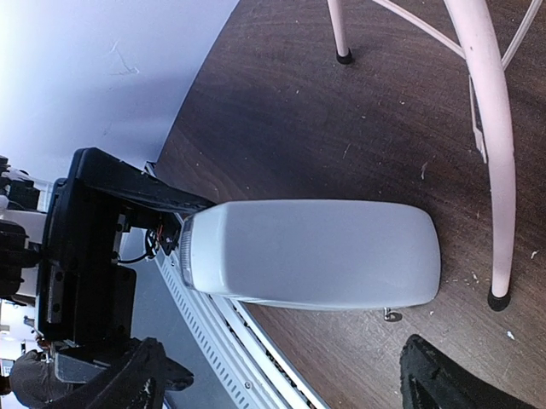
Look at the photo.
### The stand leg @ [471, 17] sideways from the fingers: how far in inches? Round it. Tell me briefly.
Should be 2 in to the right.

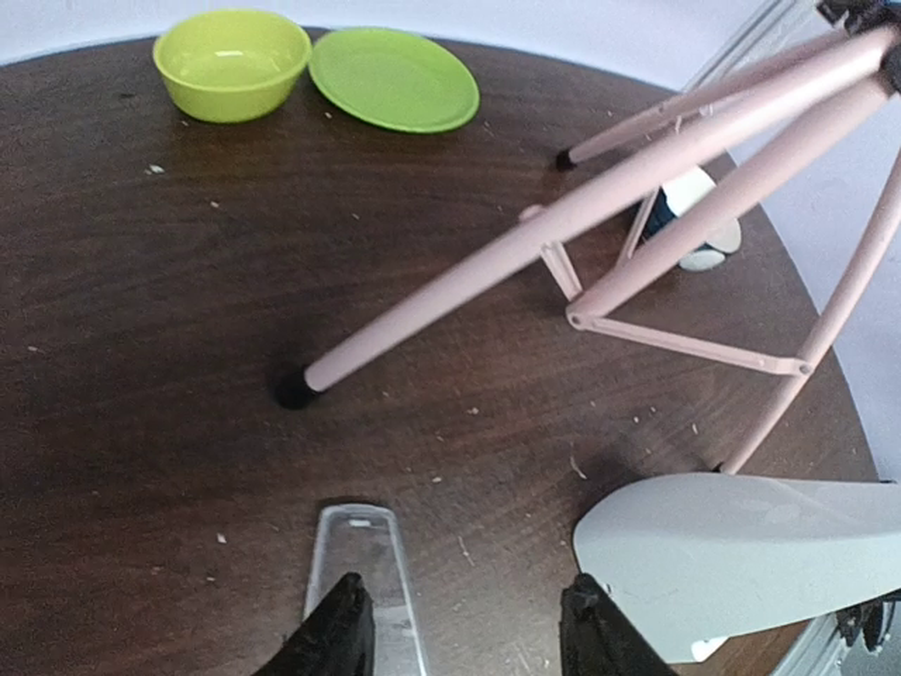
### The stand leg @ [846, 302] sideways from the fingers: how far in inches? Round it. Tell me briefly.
Should be 7 in to the right.

